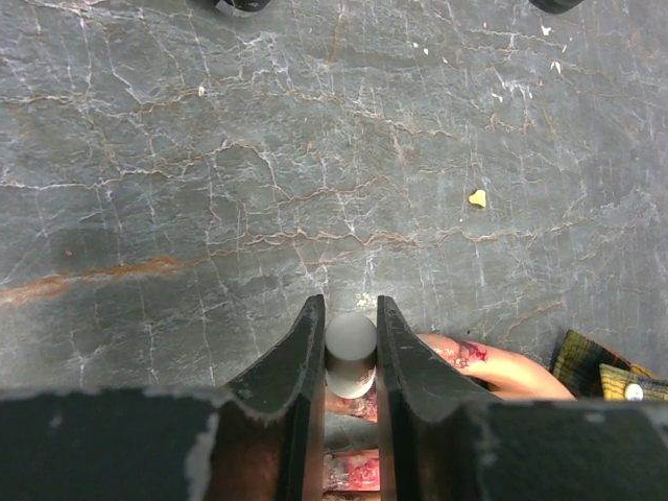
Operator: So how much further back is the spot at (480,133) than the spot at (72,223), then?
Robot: approx. 4.1 inches
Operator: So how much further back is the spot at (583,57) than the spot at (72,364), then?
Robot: approx. 6.7 inches
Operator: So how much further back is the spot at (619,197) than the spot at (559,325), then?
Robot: approx. 2.0 inches
